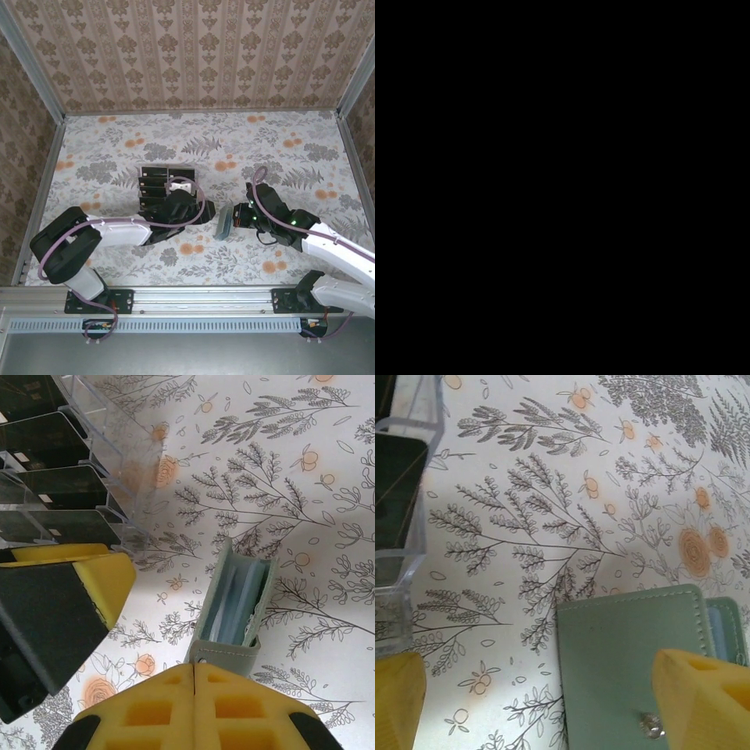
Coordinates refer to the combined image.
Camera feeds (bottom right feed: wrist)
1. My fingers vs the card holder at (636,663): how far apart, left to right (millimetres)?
Around 39 millimetres to the right.
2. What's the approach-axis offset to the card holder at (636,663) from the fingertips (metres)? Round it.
Looks like 0.03 metres.
